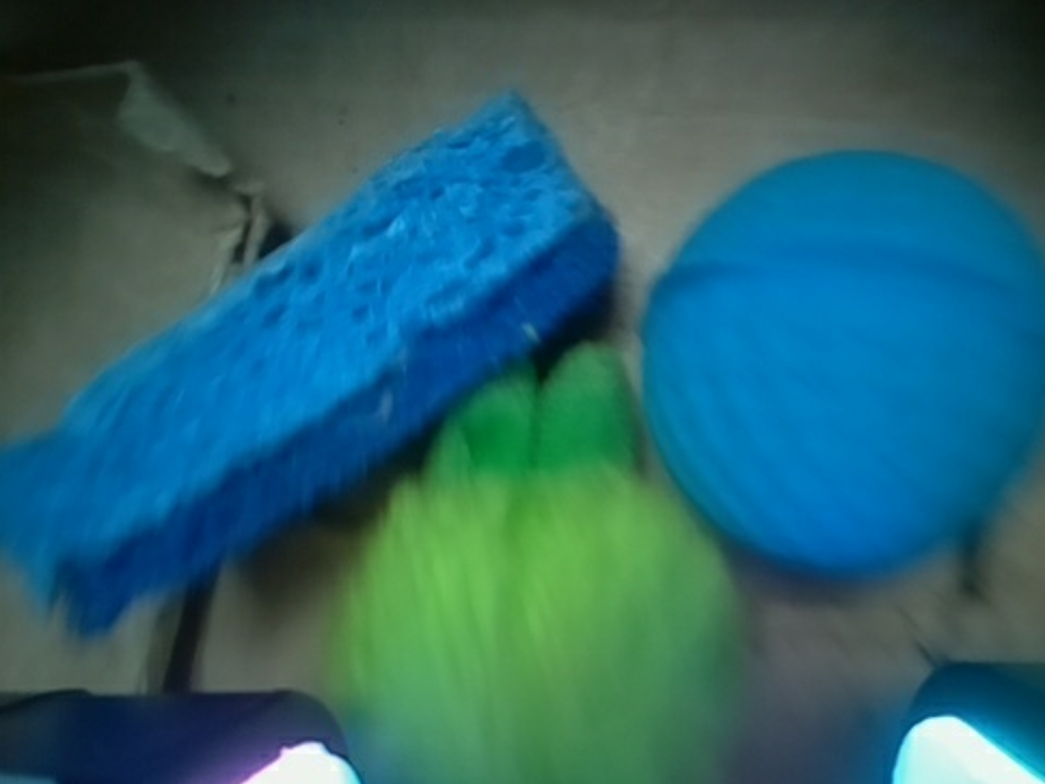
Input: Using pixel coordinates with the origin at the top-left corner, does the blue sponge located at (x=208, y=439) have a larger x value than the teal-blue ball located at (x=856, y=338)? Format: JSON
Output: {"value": "no"}
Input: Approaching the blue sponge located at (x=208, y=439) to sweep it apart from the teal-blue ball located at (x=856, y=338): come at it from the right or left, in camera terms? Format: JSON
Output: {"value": "right"}
